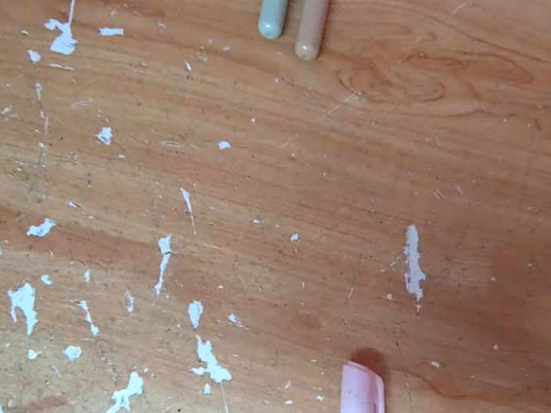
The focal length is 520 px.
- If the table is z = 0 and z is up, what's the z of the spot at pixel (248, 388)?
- 0.0 inches
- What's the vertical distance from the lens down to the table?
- 8.3 inches
